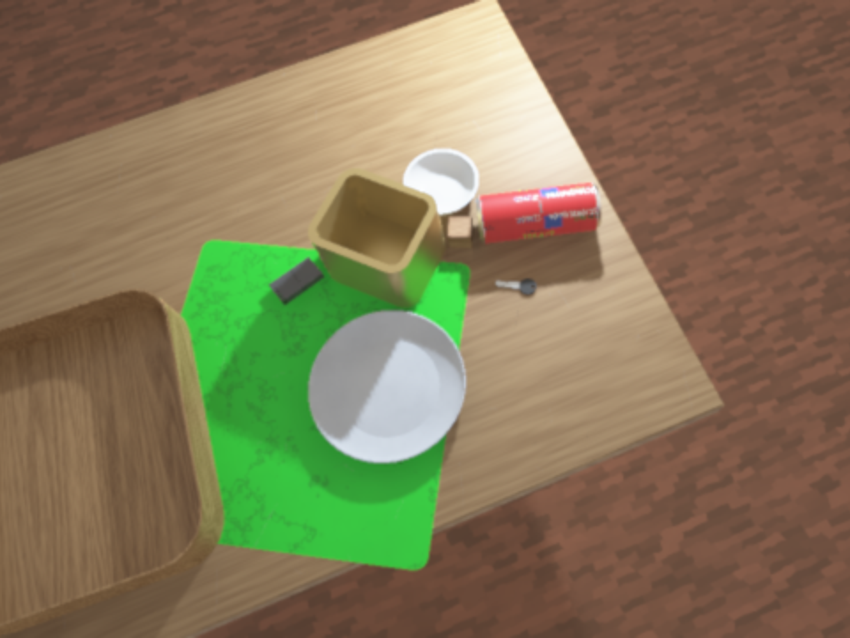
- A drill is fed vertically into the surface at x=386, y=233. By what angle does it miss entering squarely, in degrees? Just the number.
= 0
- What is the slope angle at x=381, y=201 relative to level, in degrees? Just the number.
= 90
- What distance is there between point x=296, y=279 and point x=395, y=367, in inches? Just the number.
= 6
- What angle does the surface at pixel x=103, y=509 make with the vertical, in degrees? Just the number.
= 90
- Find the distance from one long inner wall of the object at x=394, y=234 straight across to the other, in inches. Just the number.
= 3
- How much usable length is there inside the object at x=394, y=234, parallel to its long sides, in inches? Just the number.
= 4
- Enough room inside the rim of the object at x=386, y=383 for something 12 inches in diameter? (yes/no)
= no
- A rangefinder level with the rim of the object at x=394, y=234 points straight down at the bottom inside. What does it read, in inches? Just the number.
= 3
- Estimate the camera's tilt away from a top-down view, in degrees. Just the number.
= 23
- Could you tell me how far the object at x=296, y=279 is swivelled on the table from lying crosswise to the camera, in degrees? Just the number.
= 37
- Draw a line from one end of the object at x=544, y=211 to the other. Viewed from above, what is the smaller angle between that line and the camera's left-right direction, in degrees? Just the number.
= 5
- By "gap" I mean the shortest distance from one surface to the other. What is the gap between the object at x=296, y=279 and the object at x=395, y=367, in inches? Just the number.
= 3
